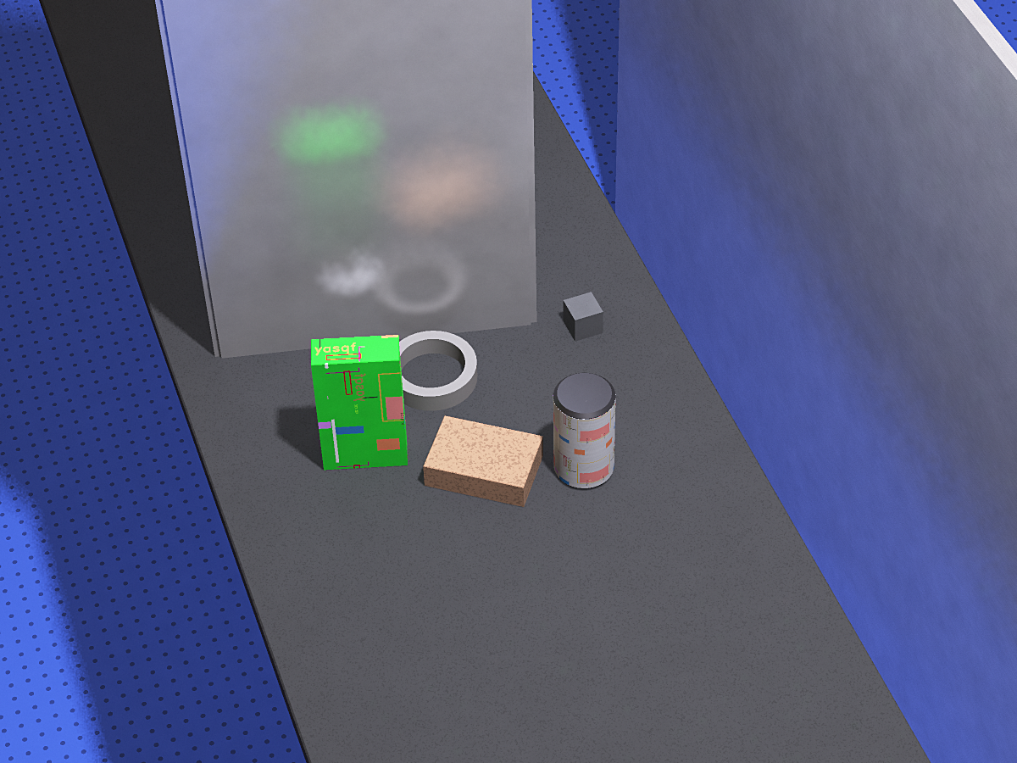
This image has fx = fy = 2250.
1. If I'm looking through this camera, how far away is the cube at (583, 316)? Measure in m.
2.58 m.
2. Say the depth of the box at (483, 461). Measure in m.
2.44 m.
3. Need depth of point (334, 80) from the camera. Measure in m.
2.32 m.
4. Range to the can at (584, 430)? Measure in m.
2.38 m.
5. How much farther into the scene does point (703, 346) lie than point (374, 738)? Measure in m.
1.30 m.
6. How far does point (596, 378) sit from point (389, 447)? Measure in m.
0.24 m.
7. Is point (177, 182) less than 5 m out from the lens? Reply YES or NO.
YES.
